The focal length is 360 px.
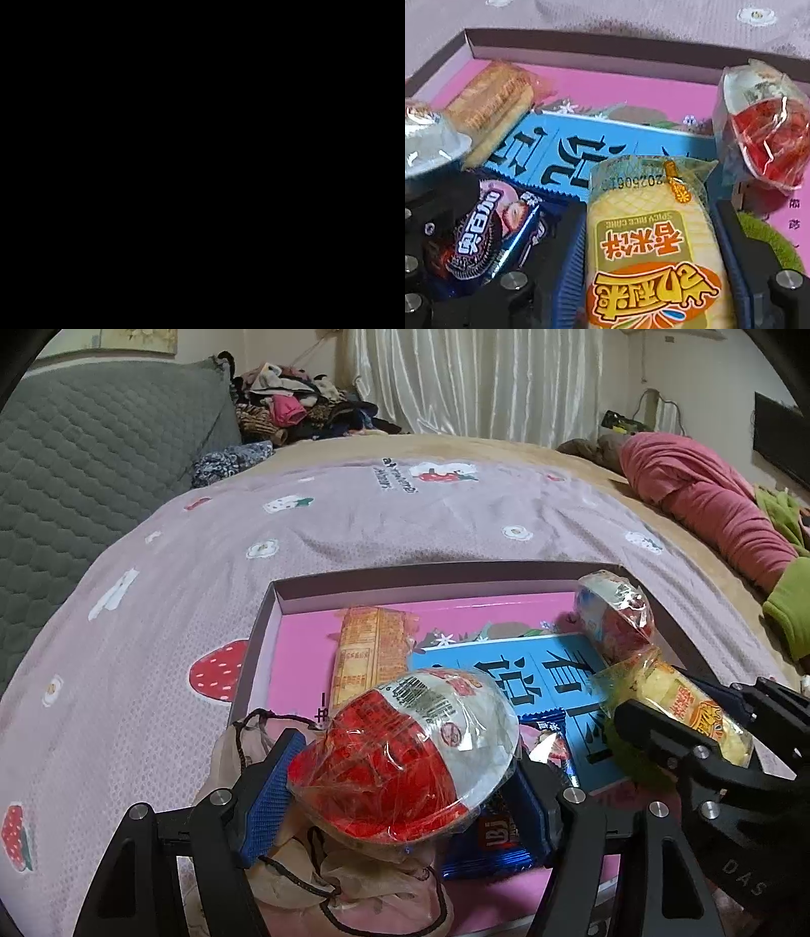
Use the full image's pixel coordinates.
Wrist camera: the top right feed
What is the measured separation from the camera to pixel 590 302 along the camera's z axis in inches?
3.66

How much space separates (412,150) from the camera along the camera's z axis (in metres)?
0.134

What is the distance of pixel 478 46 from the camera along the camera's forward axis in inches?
11.21

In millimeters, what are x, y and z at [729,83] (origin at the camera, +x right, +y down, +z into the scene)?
(60, -39, 169)

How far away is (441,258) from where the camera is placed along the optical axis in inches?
5.68

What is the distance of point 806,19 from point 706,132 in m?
0.173

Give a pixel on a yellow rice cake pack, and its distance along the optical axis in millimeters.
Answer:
[657, 295], 91 millimeters

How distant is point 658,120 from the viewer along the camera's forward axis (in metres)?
0.220

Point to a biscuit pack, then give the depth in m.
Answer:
[492,107], 0.212 m

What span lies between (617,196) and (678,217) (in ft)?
0.071

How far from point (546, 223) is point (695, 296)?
0.081 meters

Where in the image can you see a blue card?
(592, 160)

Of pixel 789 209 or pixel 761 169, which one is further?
pixel 789 209

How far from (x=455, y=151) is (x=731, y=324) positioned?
123 mm

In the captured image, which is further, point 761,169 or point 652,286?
point 761,169

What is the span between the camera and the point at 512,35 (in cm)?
26.9

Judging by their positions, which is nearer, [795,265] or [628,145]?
[795,265]

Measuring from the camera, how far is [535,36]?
0.864 feet

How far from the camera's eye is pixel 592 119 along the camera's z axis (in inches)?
8.93

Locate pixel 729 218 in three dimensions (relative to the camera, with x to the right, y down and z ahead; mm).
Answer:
(37, 17, 105)
